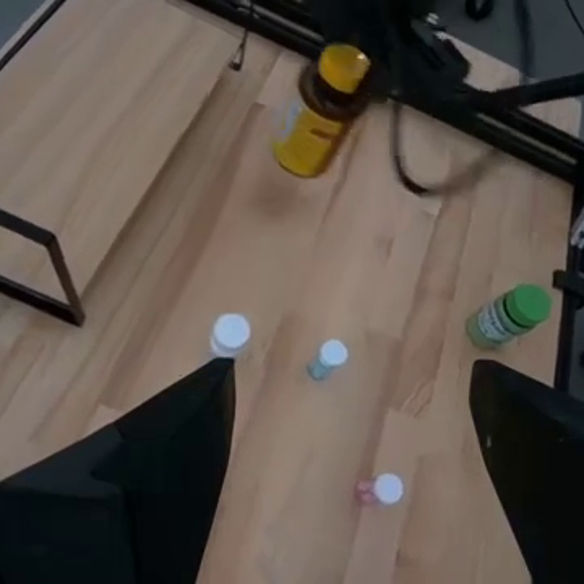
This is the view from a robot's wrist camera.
Prompt: Position of the white bottle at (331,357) w.r.t. the fingertips, camera axes x right, y down, z forward, in inches.
Response: (0.2, 1.5, 15.6)

